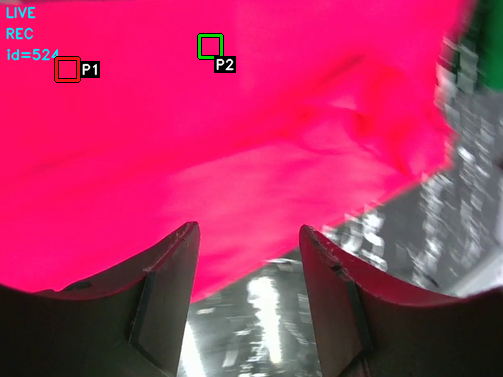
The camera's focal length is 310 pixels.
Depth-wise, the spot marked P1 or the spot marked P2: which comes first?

The spot marked P1 is in front.

